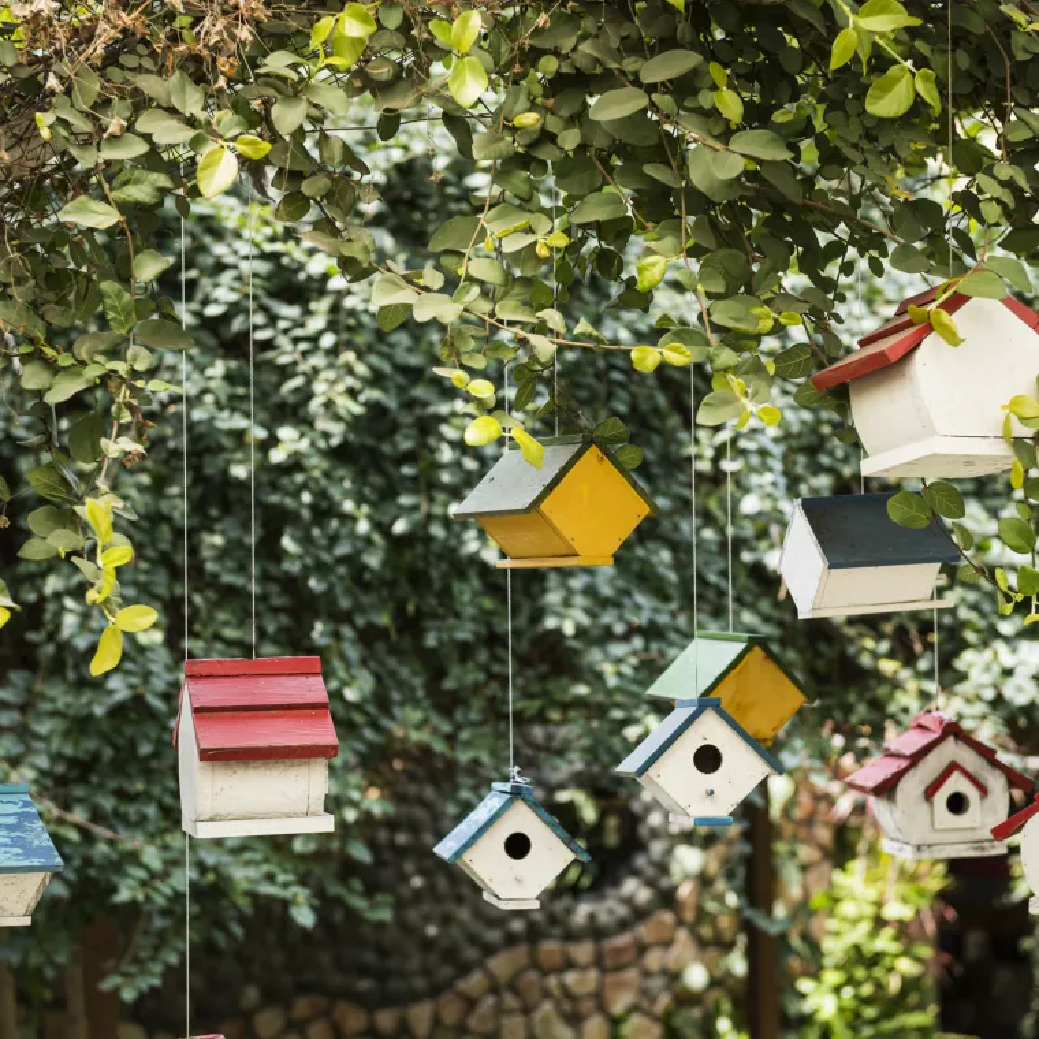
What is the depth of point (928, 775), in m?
6.07
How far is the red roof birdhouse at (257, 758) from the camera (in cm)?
562.6
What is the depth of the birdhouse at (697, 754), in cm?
585.8
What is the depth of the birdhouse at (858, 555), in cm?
576.8
